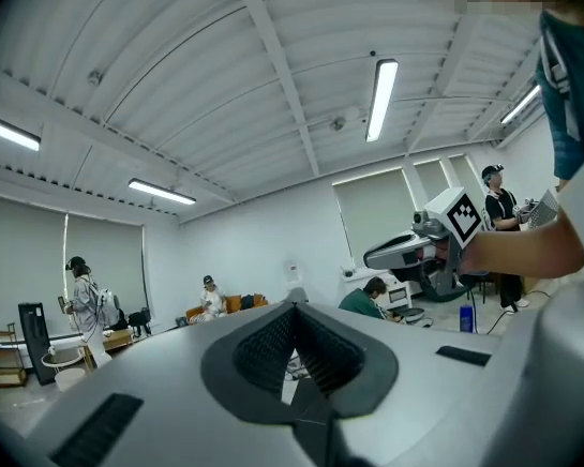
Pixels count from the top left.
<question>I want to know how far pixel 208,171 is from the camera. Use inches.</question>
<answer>~102.8 in</answer>
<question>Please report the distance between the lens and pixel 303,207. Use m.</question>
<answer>~3.479 m</answer>
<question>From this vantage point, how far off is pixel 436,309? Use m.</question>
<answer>~2.022 m</answer>
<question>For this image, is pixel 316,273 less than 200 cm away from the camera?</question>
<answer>no</answer>
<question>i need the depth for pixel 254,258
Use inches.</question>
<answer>~145.0 in</answer>
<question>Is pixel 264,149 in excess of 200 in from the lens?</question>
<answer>no</answer>
